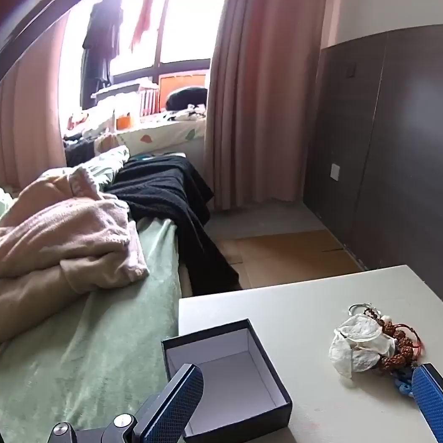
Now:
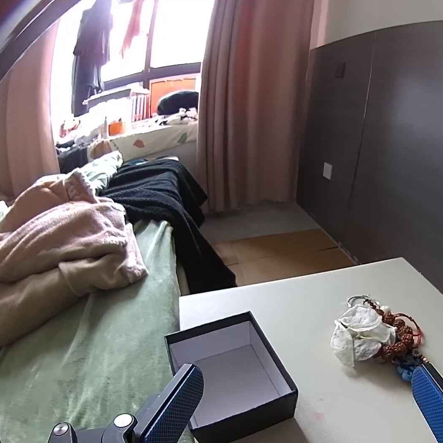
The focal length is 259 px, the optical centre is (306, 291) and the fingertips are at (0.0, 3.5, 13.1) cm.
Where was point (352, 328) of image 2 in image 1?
[351, 338]
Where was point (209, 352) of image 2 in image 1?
[206, 357]
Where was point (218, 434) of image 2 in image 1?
[212, 442]
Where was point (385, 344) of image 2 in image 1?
[384, 356]
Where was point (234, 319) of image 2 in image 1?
[232, 326]
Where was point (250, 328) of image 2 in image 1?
[248, 336]
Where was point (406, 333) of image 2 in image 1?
[406, 345]
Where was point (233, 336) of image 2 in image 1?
[230, 343]
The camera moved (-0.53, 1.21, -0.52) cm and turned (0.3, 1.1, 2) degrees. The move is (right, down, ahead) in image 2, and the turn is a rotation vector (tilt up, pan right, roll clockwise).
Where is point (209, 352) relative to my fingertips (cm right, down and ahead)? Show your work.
In image 1: (206, 357)
Lens distortion: too large to triangulate
Depth ≈ 28.5 cm
Right of the camera ≈ -11.4 cm
Down from the camera ≈ 7.2 cm
Offset = (right, down, depth) - fingertips = (-11.4, 7.2, 28.5) - (0.0, 3.5, 13.1) = (-11.4, 3.7, 15.4) cm
Would the fingertips close on that exact spot? no
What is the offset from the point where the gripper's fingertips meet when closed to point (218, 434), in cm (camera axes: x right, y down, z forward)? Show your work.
In image 1: (212, 442)
Lens distortion: too large to triangulate
Depth ≈ 19.3 cm
Right of the camera ≈ -7.7 cm
Down from the camera ≈ 12.6 cm
Offset = (right, down, depth) - fingertips = (-7.7, 12.6, 19.3) - (0.0, 3.5, 13.1) = (-7.7, 9.1, 6.2) cm
Would the fingertips close on that exact spot? no
